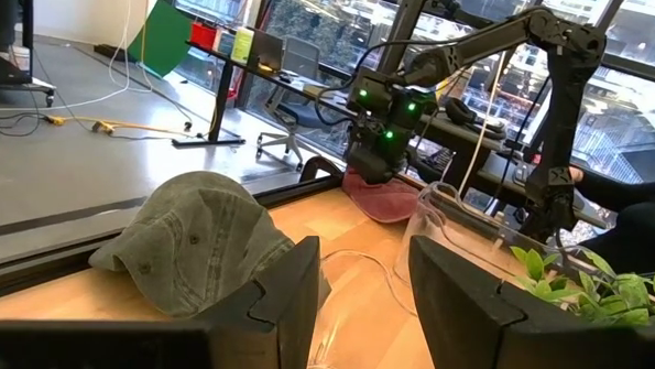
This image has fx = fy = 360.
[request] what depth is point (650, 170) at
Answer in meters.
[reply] 2.966
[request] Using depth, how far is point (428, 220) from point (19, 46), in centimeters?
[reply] 382.5
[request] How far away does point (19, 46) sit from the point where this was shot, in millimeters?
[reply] 2952
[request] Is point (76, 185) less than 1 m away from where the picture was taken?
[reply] no
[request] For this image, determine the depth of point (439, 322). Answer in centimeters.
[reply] 8.1
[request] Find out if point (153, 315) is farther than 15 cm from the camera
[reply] yes
